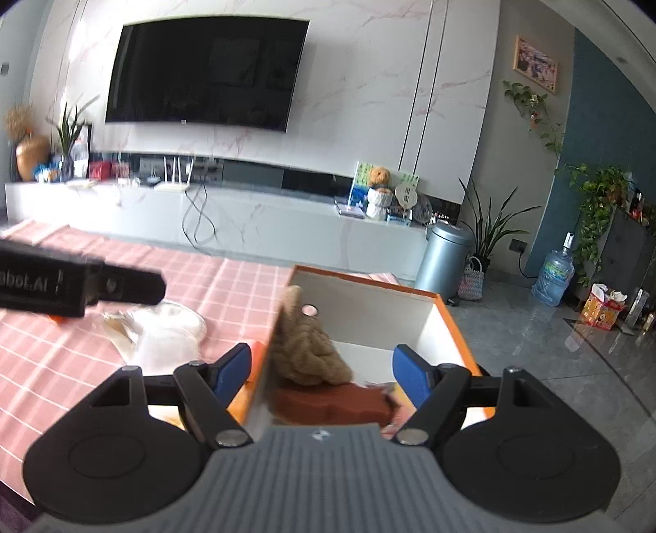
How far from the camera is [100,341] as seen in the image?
35.2cm

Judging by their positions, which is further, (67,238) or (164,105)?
(164,105)

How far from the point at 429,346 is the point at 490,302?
1.602 metres

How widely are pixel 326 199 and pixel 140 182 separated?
3.865 ft

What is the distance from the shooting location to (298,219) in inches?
64.11

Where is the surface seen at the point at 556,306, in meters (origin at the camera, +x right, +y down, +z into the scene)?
(1.844, 0.238, 1.937)

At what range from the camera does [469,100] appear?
156.8cm

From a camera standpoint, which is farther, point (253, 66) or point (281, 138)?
point (281, 138)

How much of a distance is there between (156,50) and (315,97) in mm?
1059

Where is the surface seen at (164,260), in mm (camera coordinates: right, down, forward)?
(-349, -34, 605)

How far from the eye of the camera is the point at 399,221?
1.737 m

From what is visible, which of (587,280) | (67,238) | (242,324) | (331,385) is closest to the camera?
(331,385)

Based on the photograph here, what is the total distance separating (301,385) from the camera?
1.038ft

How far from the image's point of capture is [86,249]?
0.569 meters

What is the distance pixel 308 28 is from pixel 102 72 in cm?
142.5

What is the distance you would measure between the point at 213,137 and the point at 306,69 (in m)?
0.684

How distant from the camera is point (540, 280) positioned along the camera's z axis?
199.9cm

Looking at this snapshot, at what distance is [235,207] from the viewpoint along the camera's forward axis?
1.577 meters

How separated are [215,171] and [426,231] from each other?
131.0cm

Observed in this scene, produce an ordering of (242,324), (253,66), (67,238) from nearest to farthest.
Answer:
(242,324) < (67,238) < (253,66)

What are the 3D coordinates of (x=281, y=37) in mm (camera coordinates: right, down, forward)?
(-243, -1318, 1302)

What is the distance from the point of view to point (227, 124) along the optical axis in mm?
1517

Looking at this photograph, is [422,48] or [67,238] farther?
[422,48]
